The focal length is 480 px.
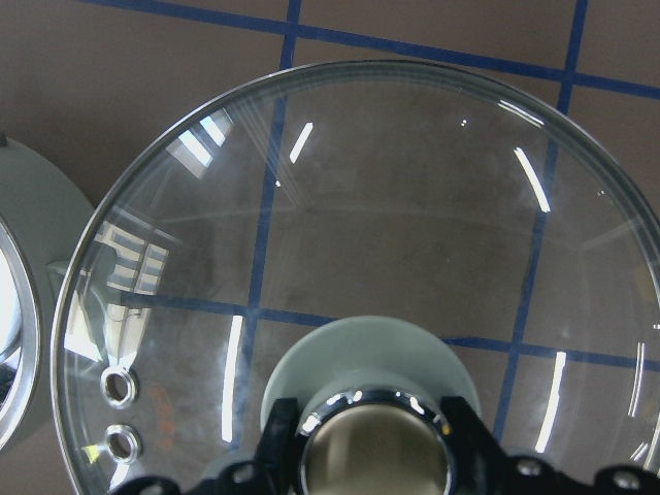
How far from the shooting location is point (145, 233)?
213mm

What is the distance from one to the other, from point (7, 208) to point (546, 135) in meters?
0.291

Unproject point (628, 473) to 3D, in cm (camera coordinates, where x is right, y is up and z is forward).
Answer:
(6.3, -5.0, 10.2)

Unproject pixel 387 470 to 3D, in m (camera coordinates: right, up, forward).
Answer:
(0.013, -0.058, 0.123)

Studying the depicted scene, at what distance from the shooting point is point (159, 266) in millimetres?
221

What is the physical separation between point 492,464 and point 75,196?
13.82 inches

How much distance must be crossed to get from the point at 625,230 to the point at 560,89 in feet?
0.766

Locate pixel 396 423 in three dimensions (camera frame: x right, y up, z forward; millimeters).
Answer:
(16, -47, 126)

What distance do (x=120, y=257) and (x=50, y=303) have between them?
0.109 m

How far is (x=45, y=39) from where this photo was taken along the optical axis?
0.378 metres

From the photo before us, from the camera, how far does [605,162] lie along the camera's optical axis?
0.660 feet

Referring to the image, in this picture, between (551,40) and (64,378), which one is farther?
(551,40)

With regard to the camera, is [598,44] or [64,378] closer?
[64,378]

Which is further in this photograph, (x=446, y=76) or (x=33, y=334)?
(x=33, y=334)

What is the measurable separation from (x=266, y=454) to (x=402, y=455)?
0.035 meters

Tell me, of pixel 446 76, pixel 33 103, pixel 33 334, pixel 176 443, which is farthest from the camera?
pixel 33 103

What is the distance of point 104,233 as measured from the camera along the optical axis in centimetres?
20.5

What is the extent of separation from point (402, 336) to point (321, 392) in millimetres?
33

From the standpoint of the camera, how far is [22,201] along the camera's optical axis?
291mm

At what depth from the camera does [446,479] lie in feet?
0.407

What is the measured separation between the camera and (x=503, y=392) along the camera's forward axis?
1.286 feet

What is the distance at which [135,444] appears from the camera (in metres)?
0.212

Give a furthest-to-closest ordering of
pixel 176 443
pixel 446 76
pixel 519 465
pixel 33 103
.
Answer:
pixel 33 103 → pixel 176 443 → pixel 446 76 → pixel 519 465
